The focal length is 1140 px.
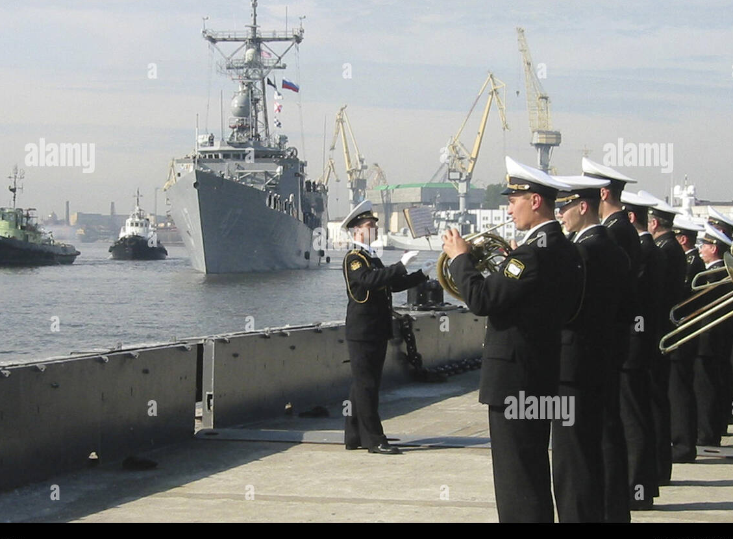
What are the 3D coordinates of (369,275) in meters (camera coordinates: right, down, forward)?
(0.02, 0.04, 8.37)

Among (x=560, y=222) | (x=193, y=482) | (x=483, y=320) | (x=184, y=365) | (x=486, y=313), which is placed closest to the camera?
(x=486, y=313)

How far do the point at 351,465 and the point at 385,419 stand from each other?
2.40m

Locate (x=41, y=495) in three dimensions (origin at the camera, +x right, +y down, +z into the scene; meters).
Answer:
(-2.01, 1.40, 7.05)

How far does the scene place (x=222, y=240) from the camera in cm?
6070

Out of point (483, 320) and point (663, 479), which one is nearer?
point (663, 479)

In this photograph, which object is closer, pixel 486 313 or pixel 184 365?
pixel 486 313

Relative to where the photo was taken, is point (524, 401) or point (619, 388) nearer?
point (524, 401)

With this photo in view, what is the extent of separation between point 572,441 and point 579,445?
0.12ft

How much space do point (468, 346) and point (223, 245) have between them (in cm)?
4684

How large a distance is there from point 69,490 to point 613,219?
12.3 ft

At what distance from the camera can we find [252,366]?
9969mm

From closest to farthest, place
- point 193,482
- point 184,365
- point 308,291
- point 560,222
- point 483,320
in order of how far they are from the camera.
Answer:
point 560,222 → point 193,482 → point 184,365 → point 483,320 → point 308,291

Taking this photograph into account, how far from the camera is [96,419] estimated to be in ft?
26.1

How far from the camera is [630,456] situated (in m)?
6.78

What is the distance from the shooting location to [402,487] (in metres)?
7.26

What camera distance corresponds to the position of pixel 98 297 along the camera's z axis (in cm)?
5078

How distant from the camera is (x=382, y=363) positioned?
8.71m

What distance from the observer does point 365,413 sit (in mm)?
8539

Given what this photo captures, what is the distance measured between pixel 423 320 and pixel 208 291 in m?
40.3

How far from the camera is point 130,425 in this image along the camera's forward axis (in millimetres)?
8293

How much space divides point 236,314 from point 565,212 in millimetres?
37253

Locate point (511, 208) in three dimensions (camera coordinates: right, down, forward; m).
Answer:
(0.68, -0.28, 5.35)
